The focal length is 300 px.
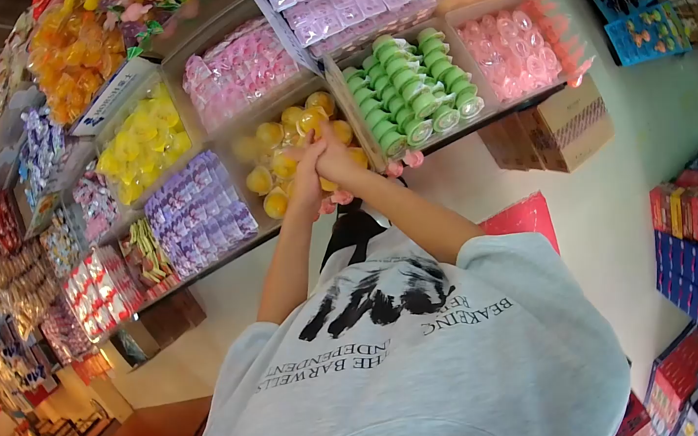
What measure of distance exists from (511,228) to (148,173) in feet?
5.092

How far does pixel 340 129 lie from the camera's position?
0.636 m

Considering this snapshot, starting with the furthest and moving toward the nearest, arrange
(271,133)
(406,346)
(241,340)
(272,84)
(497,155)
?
(497,155), (271,133), (272,84), (241,340), (406,346)

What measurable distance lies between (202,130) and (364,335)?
58.4 cm

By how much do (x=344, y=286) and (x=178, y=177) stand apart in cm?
52.4

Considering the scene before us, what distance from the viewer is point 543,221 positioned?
4.617ft

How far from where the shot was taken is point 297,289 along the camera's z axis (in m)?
0.472

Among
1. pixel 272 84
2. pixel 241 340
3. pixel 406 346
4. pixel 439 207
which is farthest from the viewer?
pixel 272 84

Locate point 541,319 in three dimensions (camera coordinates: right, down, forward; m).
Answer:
(0.164, 0.081, 0.205)

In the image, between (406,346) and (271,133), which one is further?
(271,133)

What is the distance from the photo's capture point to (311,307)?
38.4cm

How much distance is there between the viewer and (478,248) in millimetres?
363

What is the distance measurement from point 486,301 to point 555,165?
898mm

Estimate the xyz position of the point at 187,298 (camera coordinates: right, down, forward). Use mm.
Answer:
(-923, 449, 1502)

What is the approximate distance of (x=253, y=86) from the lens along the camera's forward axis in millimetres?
578

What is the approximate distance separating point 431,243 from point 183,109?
610 millimetres

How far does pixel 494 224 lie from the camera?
1416 mm

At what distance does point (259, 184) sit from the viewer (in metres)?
0.699

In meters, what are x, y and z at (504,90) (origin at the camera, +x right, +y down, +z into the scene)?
(0.391, -0.323, 0.636)

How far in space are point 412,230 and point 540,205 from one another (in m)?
1.343

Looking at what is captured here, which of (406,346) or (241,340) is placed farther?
(241,340)

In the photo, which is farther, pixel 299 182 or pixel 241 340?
pixel 299 182

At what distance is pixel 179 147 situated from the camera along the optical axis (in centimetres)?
59.6
